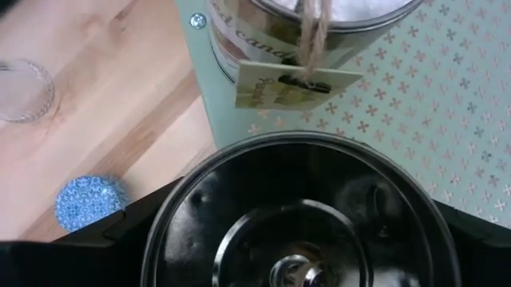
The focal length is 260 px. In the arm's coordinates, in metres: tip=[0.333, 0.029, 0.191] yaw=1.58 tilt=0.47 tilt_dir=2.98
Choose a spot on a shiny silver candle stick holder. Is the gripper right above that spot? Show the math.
Shiny silver candle stick holder: at (299, 231)
Where the gripper would land: (281, 190)
Error right in the picture ≈ 0.001 m
Error up in the picture ≈ -0.011 m
Picture right, in the arm's axes = (cos(yaw), sin(yaw)) = (cos(1.58), sin(1.58)) = (-0.009, 1.000)
Picture up, in the arm's axes = (-sin(yaw), cos(yaw)) = (-1.000, -0.009)
Move = error right · picture right + error up · picture up = 0.001 · (-0.009, 1.000) + (-0.011) · (-1.000, -0.009) = (0.011, 0.001) m
Goal = tip + move = (0.333, 0.029) + (0.011, 0.001) = (0.344, 0.030) m
Distance to move = √(0.011² + 0.001²) = 0.011 m
Lined up (within 0.02 m)? 0.011 < 0.02, so yes
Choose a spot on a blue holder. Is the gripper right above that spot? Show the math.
Blue holder: at (90, 202)
Where the gripper would land: (281, 190)
Error right in the picture ≈ -0.161 m
Error up in the picture ≈ -0.019 m
Picture right, in the arm's axes = (cos(yaw), sin(yaw)) = (cos(1.58), sin(1.58)) = (-0.009, 1.000)
Picture up, in the arm's axes = (-sin(yaw), cos(yaw)) = (-1.000, -0.009)
Move = error right · picture right + error up · picture up = -0.161 · (-0.009, 1.000) + (-0.019) · (-1.000, -0.009) = (0.020, -0.161) m
Goal = tip + move = (0.333, 0.029) + (0.020, -0.161) = (0.353, -0.132) m
Distance to move = √(0.020² + (-0.161)²) = 0.162 m
Lined up (within 0.02 m)? 0.162 ≥ 0.02, so no
